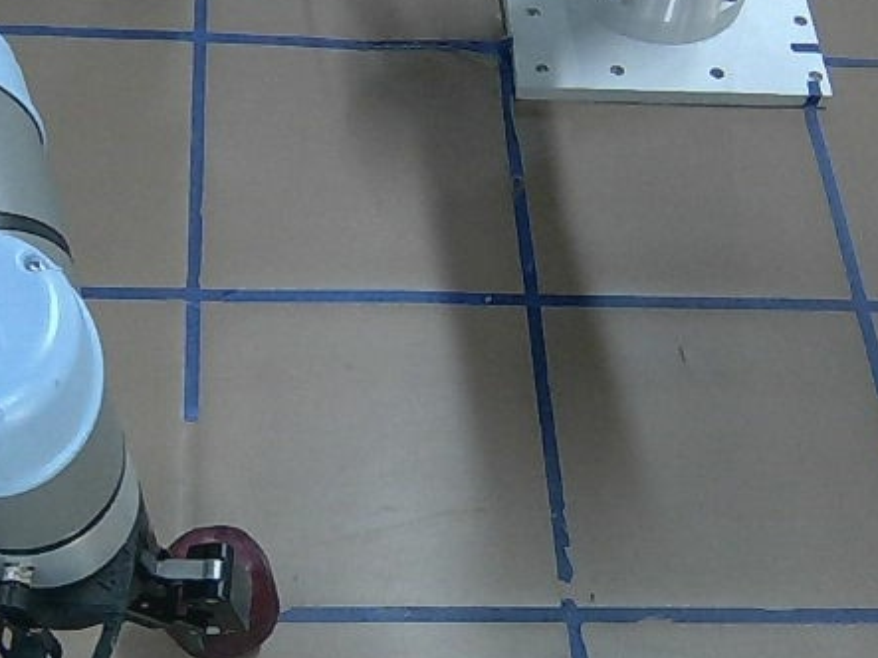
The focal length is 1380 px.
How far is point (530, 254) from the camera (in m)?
1.001
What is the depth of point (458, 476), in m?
0.909
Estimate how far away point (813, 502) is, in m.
0.910
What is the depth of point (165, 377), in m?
0.937
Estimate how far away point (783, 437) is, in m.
0.939
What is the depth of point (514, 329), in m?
0.974
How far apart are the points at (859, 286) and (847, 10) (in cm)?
28.6
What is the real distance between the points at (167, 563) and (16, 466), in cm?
19.3
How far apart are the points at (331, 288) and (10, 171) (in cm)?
50.5
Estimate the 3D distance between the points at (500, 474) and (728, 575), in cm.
15.8
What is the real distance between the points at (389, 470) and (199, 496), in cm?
12.6
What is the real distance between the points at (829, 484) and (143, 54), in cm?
60.1
